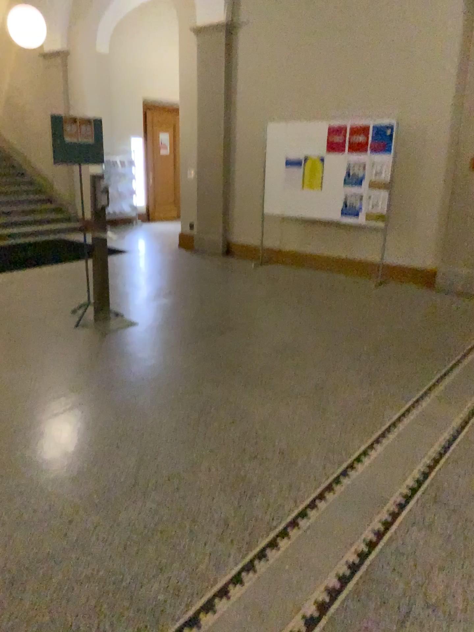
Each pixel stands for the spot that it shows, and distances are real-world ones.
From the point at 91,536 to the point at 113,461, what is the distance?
565 millimetres

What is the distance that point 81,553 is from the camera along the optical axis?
6.92ft

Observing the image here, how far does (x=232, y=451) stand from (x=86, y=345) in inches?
79.5

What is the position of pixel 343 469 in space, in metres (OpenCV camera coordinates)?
(0.56, 0.84, 2.76)

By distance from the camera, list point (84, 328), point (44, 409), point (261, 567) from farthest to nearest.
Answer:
point (84, 328) > point (44, 409) > point (261, 567)

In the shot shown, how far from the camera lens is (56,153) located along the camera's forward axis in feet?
15.1

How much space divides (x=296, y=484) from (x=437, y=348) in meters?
2.51

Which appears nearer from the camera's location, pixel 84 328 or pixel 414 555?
pixel 414 555

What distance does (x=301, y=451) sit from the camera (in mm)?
2916

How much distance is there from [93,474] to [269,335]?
96.4 inches

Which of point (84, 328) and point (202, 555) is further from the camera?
point (84, 328)

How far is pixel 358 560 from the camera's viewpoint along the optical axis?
2.12 meters

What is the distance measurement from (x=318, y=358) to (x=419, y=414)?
3.63ft

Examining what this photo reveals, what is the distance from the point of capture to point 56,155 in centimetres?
459

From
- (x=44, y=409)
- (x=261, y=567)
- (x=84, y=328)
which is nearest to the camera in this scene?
(x=261, y=567)

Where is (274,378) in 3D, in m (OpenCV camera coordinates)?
(0.28, 0.51, 3.90)

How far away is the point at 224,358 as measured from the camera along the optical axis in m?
4.26

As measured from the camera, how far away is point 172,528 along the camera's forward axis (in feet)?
7.44

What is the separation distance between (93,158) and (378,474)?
3.57 metres

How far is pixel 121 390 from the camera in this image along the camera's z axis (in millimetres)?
3623

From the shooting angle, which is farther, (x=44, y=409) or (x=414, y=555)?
(x=44, y=409)

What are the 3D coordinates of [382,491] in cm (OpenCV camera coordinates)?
(72, 89, 258)

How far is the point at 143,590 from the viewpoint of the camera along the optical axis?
1.94 meters
